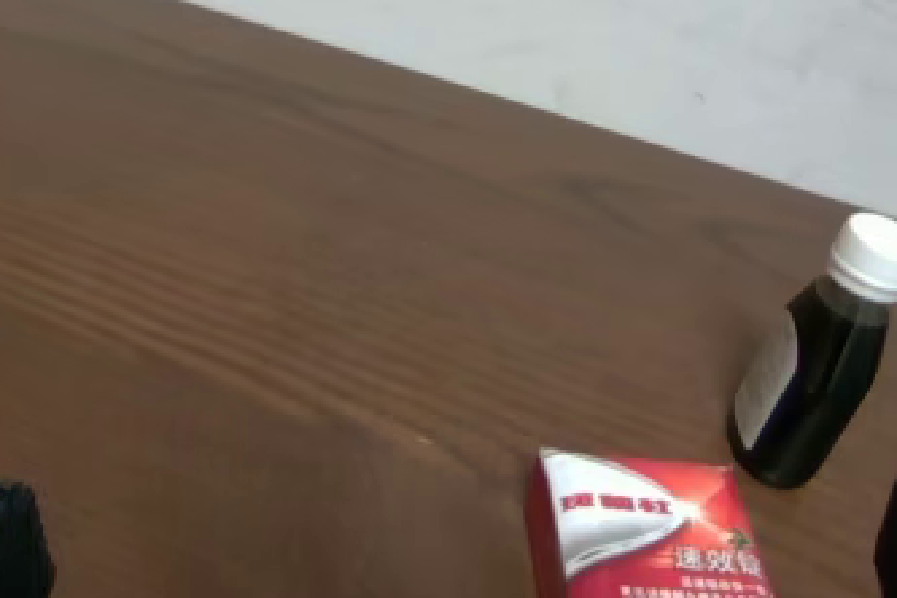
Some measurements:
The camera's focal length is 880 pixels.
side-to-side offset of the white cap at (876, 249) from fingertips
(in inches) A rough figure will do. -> 6 in right
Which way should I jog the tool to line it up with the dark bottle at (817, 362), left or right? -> right
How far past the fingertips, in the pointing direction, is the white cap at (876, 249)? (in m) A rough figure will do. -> about 0.20 m
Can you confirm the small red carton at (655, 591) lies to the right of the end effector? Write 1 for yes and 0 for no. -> 1
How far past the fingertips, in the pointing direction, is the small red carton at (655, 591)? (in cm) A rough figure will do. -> about 11 cm
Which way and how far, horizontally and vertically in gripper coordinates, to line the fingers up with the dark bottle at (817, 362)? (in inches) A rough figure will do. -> 6 in right, 5 in down
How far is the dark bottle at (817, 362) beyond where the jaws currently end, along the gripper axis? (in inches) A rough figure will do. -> about 8 in
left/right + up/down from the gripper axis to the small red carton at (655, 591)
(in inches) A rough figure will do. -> 2 in right, 5 in down
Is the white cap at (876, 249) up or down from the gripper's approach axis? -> down
